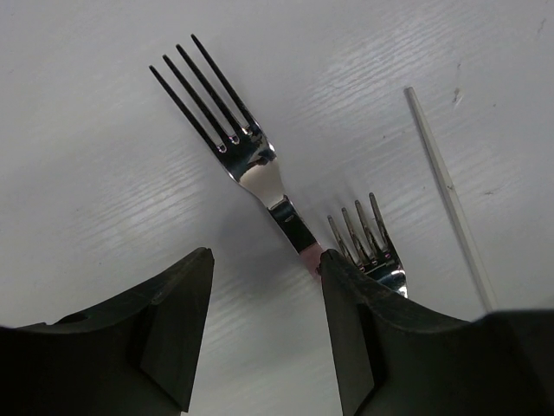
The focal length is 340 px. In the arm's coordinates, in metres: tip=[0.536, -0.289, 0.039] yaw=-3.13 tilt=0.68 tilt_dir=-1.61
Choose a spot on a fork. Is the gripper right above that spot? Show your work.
Fork: pixel (245, 152)
Going straight down, the gripper lands at: (266, 241)
Gap right in the picture ≈ -0.009 m
Gap up in the picture ≈ 0.042 m
Picture right, in the arm's axes = (cos(yaw), sin(yaw)) = (cos(-3.13), sin(-3.13)) = (-1.000, -0.012)
Picture up, in the arm's axes = (-sin(yaw), cos(yaw)) = (0.012, -1.000)
Move = gap right * picture right + gap up * picture up = -0.009 * (-1.000, -0.012) + 0.042 * (0.012, -1.000) = (0.010, -0.042) m
New position = tip + move = (0.536, -0.289) + (0.010, -0.042) = (0.546, -0.331) m
Distance to move = sqrt(0.010^2 + (-0.042)^2) = 0.043 m
Lined up (within 0.02 m)? 0.043 >= 0.02, so no
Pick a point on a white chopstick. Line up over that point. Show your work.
White chopstick: pixel (481, 279)
Going straight down, the gripper lands at: (266, 241)
Gap right in the picture ≈ 0.111 m
Gap up in the picture ≈ -0.023 m
Picture right, in the arm's axes = (cos(yaw), sin(yaw)) = (cos(-3.13), sin(-3.13)) = (-1.000, -0.012)
Picture up, in the arm's axes = (-sin(yaw), cos(yaw)) = (0.012, -1.000)
Move = gap right * picture right + gap up * picture up = 0.111 * (-1.000, -0.012) + (-0.023) * (0.012, -1.000) = (-0.111, 0.022) m
New position = tip + move = (0.536, -0.289) + (-0.111, 0.022) = (0.425, -0.267) m
Distance to move = sqrt((-0.111)^2 + 0.022^2) = 0.113 m
Lined up to begin with (within 0.02 m)? 0.113 >= 0.02, so no
